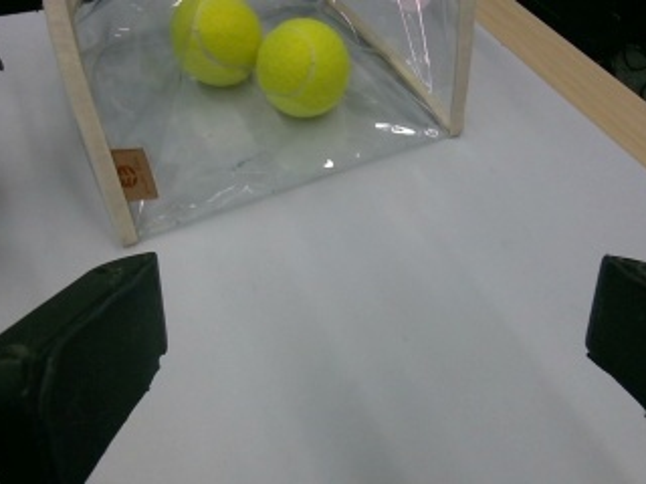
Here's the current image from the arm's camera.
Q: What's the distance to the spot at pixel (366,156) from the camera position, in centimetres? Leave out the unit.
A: 31.5
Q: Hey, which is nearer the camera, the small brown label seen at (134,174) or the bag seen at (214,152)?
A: small brown label
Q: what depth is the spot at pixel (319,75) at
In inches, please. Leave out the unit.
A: 11.5
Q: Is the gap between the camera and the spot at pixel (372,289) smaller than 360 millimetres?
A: yes
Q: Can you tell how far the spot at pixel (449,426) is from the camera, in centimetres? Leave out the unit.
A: 21.7
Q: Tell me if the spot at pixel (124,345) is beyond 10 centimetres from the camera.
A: no
